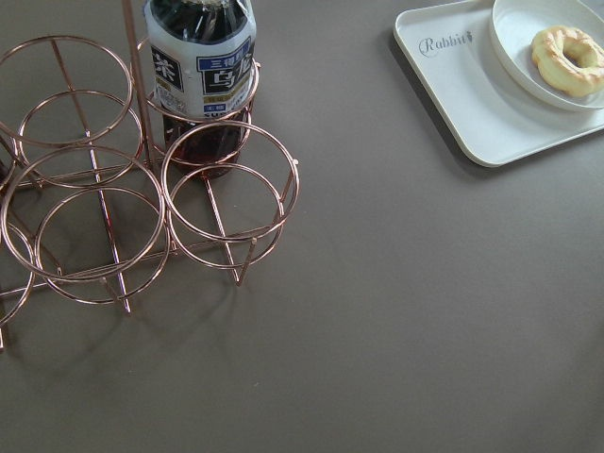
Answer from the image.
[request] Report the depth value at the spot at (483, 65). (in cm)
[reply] Around 53.7 cm.
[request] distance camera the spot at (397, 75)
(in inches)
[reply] Around 19.8 in.
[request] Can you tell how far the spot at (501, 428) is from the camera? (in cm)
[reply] Around 37.7 cm.
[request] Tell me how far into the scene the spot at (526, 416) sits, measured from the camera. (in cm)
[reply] Around 38.6 cm.
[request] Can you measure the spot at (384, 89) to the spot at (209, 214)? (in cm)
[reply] Around 24.7 cm.
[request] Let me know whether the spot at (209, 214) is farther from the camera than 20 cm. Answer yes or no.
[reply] Yes.
